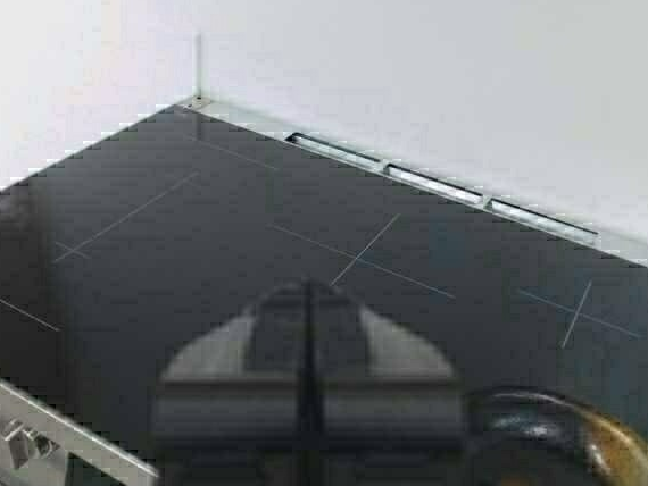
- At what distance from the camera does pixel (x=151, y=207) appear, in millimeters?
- About 824 millimeters.
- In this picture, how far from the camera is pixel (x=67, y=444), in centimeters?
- 58.0 centimeters from the camera.
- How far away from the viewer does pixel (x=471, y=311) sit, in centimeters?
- Pixel (x=471, y=311) sits about 73.8 centimeters away.
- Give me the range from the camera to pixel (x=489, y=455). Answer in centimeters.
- It's about 58.9 centimeters away.
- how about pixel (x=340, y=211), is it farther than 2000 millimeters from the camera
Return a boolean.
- False
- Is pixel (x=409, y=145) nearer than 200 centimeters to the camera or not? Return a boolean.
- True
